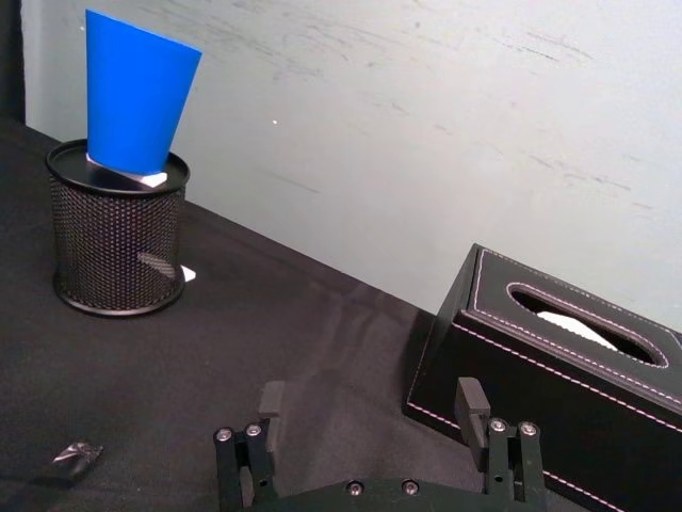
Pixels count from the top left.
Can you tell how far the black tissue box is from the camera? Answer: 239 millimeters
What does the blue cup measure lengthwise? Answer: 81 millimeters
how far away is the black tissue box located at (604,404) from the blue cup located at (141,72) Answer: 321 millimeters
